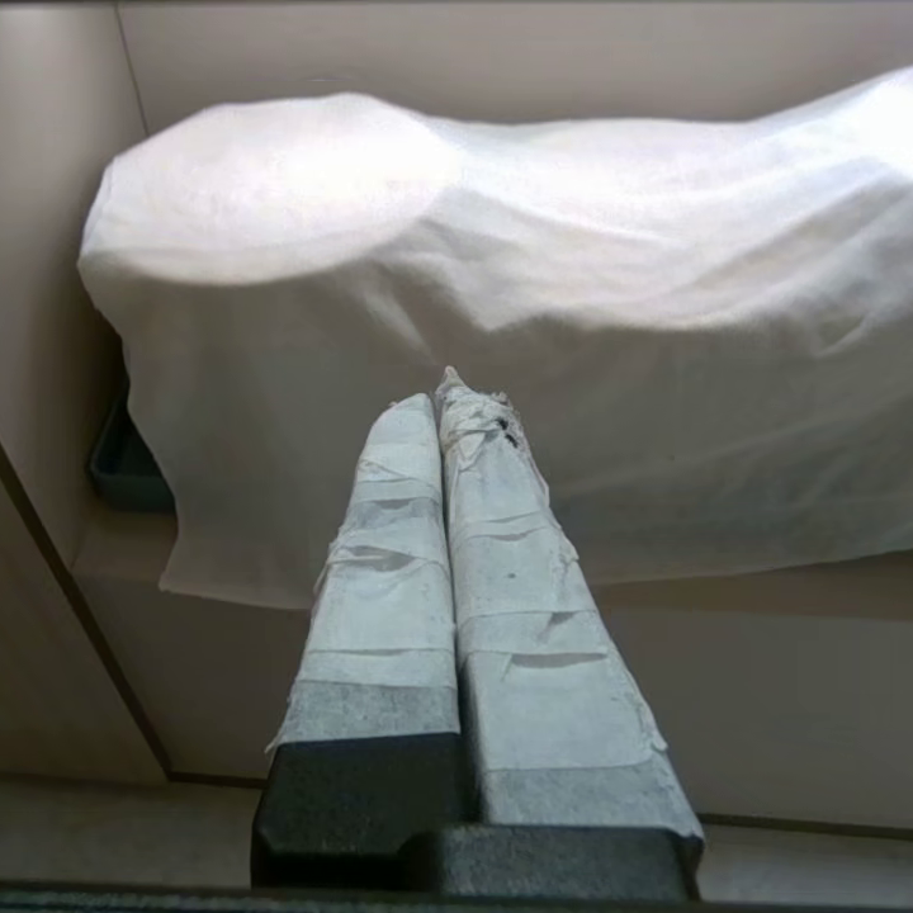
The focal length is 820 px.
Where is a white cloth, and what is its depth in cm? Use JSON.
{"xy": [815, 312], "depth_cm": 46.7}
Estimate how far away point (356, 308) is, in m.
0.488
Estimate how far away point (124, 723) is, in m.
0.738
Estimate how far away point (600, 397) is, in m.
0.500
